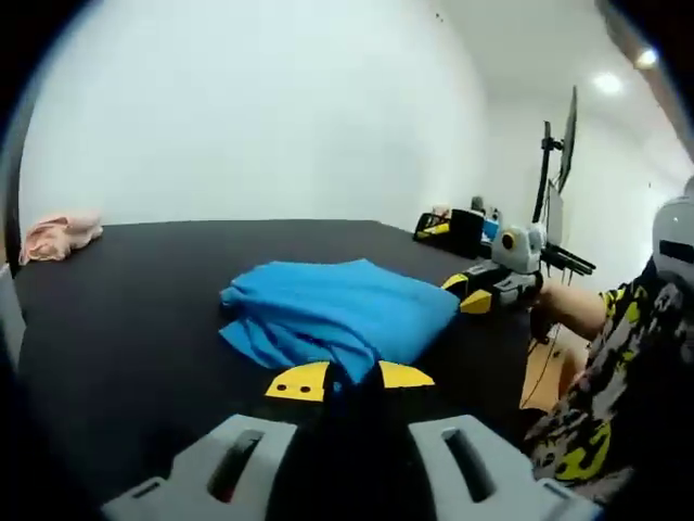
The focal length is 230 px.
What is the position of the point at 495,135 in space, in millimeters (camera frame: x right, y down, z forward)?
(1570, -1375, 1869)

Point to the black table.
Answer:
(130, 326)

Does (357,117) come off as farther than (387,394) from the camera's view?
Yes

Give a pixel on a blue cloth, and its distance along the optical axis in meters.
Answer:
[342, 309], 0.143 meters

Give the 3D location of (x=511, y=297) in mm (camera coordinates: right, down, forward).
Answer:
(221, 51, 259)

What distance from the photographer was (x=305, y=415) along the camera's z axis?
0.06 metres

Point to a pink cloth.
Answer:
(60, 233)

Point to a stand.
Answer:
(564,152)

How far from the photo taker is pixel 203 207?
49.1 centimetres

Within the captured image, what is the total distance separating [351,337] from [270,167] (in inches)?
23.61

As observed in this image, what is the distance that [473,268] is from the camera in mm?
338

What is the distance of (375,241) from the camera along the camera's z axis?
1.966 ft

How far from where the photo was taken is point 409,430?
0.05 meters

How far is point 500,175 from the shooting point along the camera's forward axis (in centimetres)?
195.5

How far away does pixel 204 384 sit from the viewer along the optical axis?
0.351 feet

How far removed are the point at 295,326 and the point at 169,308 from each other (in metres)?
0.14

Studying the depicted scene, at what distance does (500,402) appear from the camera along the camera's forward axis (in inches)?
5.02

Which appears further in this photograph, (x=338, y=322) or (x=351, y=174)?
(x=351, y=174)

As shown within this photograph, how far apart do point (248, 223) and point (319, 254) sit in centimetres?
27.8

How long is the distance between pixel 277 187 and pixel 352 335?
1.983 feet

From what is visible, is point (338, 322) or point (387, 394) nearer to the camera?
point (387, 394)
